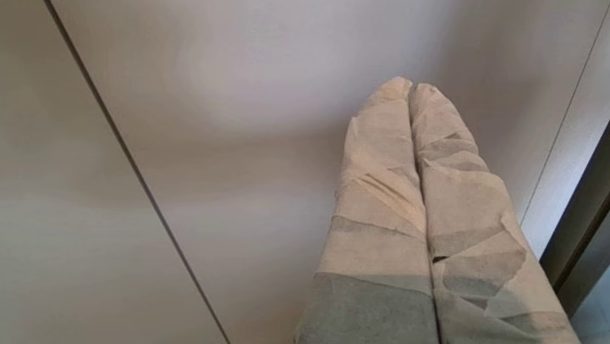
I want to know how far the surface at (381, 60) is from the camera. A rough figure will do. 48 centimetres
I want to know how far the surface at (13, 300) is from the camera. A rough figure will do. 71 centimetres
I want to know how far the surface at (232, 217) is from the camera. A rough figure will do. 65 centimetres
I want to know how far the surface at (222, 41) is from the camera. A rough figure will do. 44 centimetres
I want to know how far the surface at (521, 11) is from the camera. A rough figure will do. 46 centimetres
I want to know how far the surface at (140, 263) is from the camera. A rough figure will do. 69 centimetres
